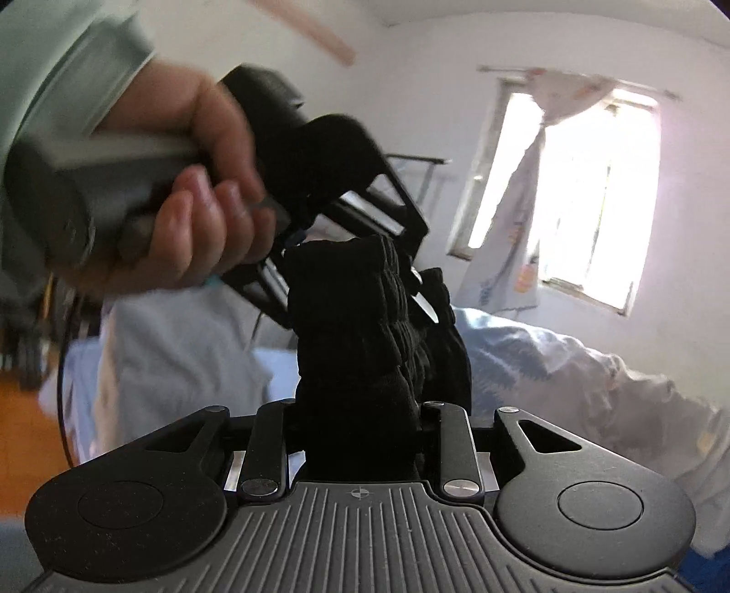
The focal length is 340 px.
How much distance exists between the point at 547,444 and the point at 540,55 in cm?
214.0

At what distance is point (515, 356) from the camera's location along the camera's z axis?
31.10 inches

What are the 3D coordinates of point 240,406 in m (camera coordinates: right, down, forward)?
(-0.173, 0.143, 0.459)

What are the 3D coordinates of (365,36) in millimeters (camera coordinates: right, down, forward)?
(31, -2008, 1980)

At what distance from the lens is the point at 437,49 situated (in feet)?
5.770

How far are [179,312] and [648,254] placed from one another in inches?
64.47

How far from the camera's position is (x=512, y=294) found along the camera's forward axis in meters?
1.370

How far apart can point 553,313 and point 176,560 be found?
154.5 centimetres

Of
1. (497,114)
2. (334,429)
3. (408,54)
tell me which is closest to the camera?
(334,429)

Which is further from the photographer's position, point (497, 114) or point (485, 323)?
point (497, 114)

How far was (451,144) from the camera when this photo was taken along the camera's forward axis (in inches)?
66.19

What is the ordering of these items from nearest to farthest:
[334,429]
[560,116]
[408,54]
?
[334,429], [560,116], [408,54]

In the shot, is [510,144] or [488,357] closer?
[488,357]

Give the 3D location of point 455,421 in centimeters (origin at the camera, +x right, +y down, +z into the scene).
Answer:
(2.4, 3.0, 8.4)

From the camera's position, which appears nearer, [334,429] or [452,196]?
[334,429]

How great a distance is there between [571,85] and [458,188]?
873 mm

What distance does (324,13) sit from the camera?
1.706 m

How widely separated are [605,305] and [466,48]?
1.715m

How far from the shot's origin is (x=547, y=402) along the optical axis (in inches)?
27.12

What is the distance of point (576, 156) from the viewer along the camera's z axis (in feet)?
4.273

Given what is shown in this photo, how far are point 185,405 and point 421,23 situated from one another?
2726 mm

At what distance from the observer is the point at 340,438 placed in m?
0.085

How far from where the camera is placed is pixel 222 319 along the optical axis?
580 mm
